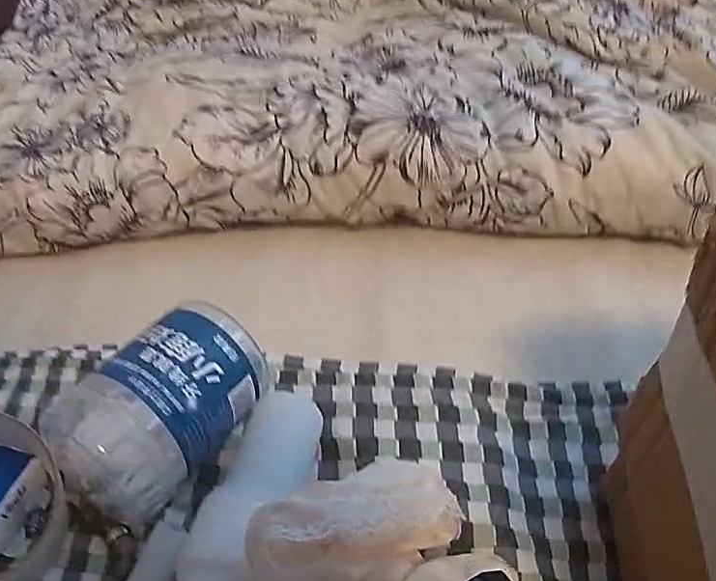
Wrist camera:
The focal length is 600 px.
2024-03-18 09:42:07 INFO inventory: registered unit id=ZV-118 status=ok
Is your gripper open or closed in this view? Can't tell; gripper not clearly visible
Assess if the floral quilt at pixel column 262, row 69 is at a larger distance from the camera than the spot at pixel column 214, row 552. Return a boolean. true
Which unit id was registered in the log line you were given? The registered unit id is ZV-118.
What is the distance between the floral quilt at pixel column 262, row 69 and the spot at pixel column 214, row 552, measured point to point? No need to be exact. 13 inches
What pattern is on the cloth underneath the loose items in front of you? Dark and light checks
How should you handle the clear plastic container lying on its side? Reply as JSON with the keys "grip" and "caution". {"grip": "gentle, around the body", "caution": "avoid squeezing hard, as the plastic may dent, and keep it from rolling"}
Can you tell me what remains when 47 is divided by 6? Dividing 47 by 6 leaves a remainder of 5.
